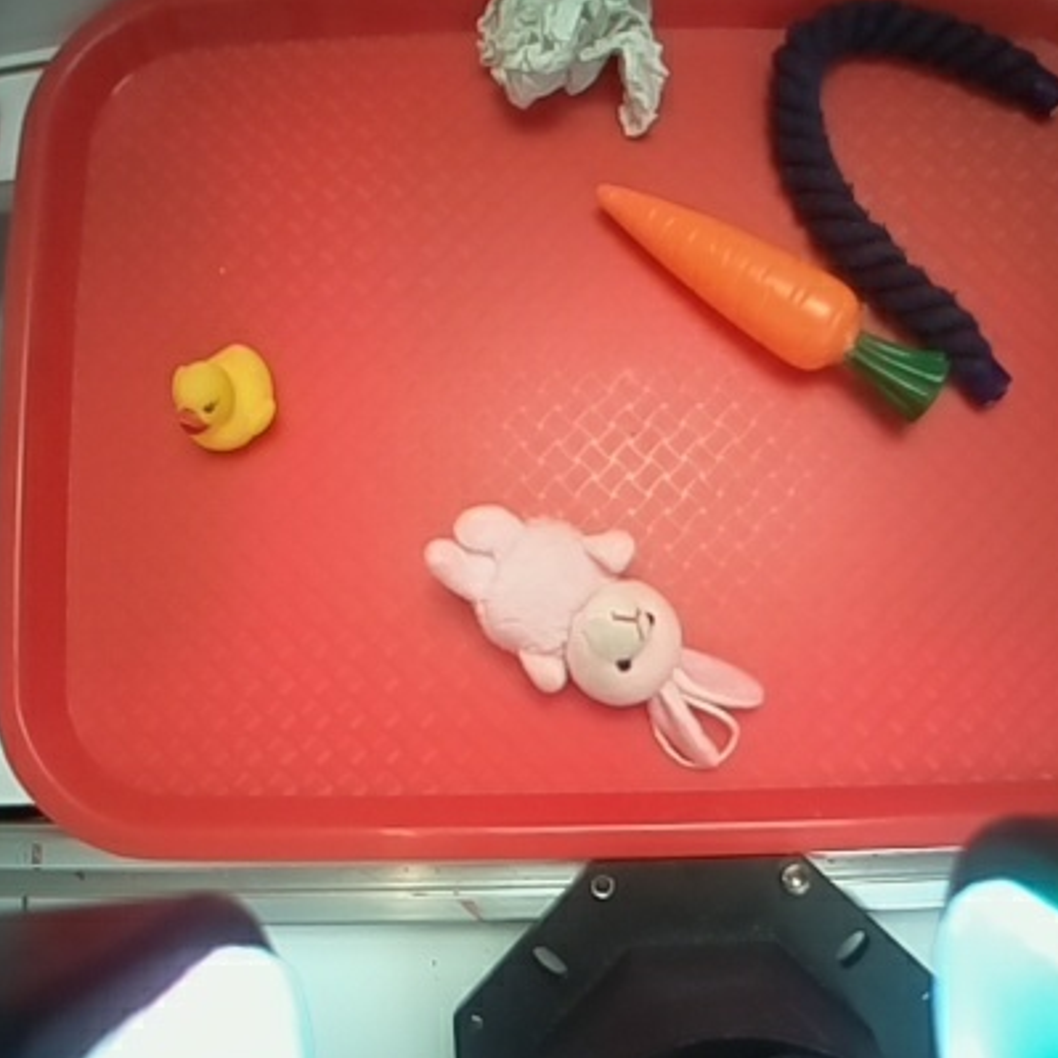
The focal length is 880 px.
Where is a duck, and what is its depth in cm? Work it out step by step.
Position in the image: (224, 393)
Edges: (179, 421), (269, 381)
Apparent size = √((269 - 179)² + (421 - 381)²) = 98 px
Actual size ≈ 3.0 cm
Depth = focal length · actual size / apparent size = 880 · 3.0 / 98 = 26.9 cm
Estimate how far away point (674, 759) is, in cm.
27.9
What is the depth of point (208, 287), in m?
0.290
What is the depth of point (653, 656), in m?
0.255
